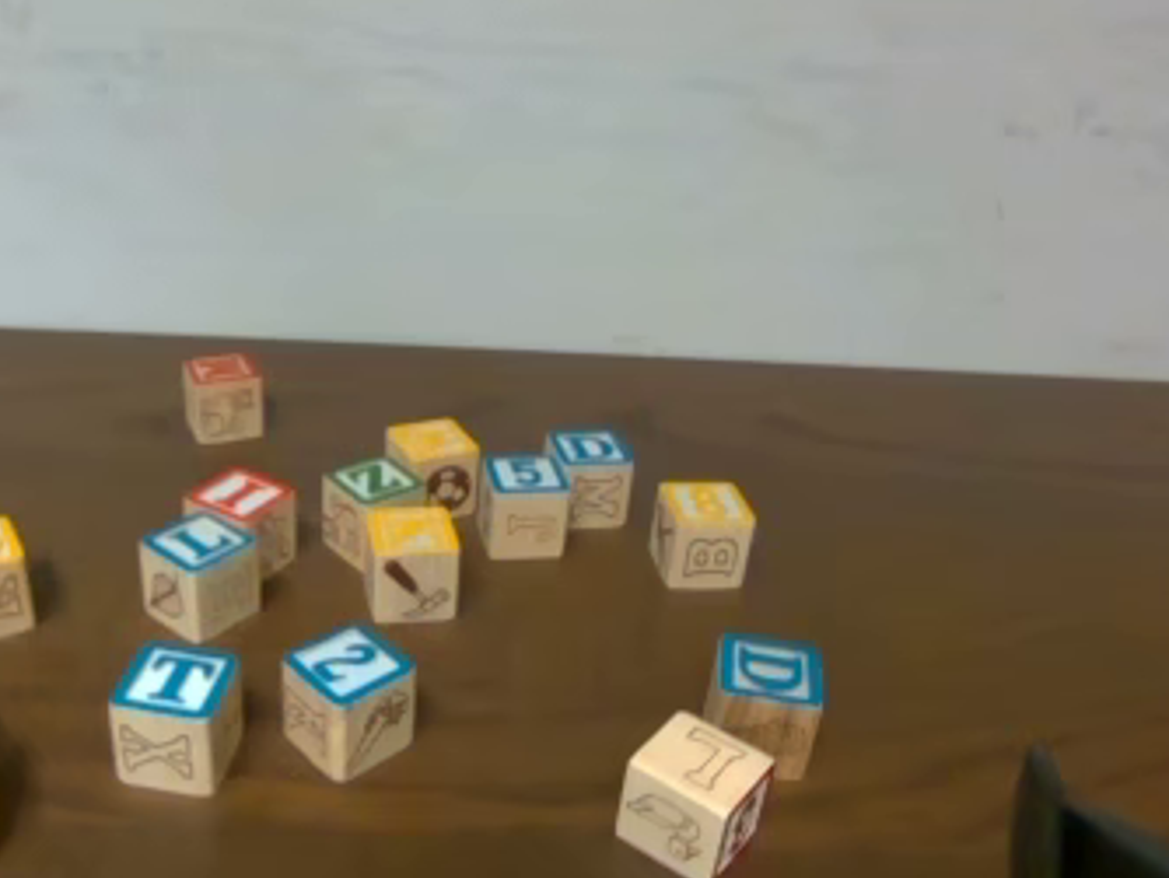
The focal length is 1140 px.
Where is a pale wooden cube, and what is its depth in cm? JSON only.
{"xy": [698, 778], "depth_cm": 30.5}
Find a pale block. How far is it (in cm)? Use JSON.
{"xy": [705, 515], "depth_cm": 42.6}
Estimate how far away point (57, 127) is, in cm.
56.6
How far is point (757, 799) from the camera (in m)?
0.310
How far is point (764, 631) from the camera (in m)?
0.417
